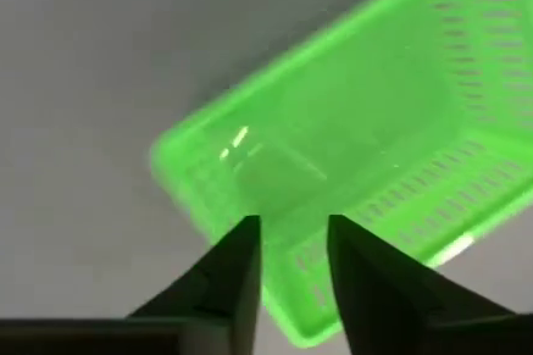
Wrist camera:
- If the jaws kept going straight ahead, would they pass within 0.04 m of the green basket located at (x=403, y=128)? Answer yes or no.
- no
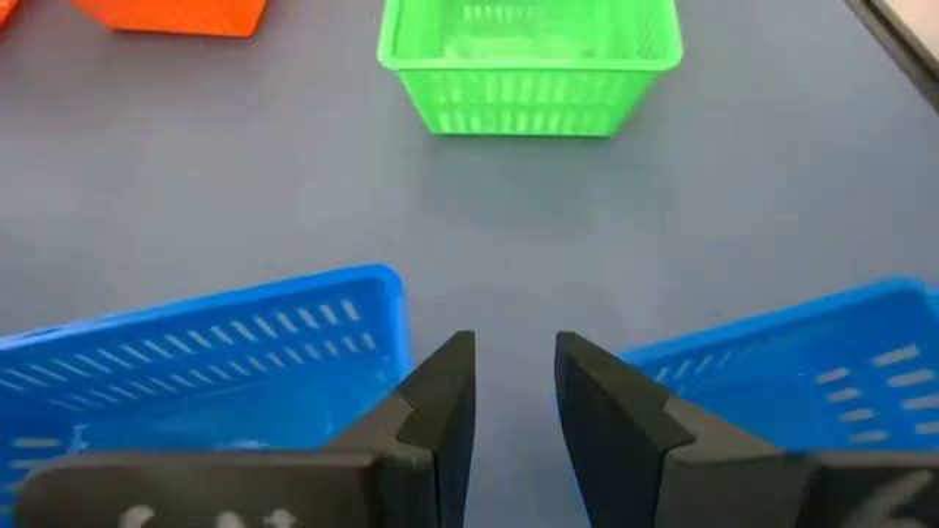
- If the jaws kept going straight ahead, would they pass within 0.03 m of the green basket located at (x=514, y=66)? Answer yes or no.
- no
